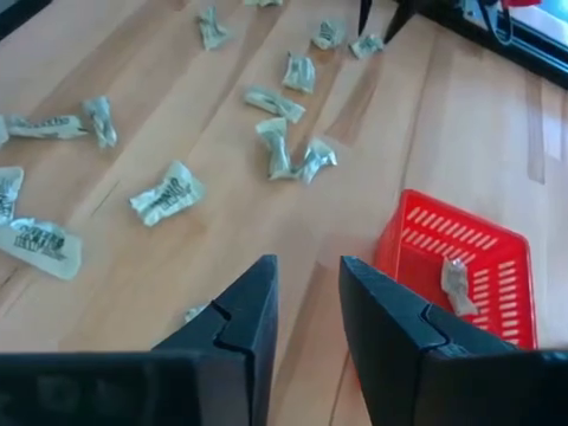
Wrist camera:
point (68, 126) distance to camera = 284 millimeters
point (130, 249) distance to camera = 271 millimeters
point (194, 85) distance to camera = 354 millimeters
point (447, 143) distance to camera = 415 millimeters
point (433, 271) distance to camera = 329 millimeters
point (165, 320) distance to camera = 256 millimeters
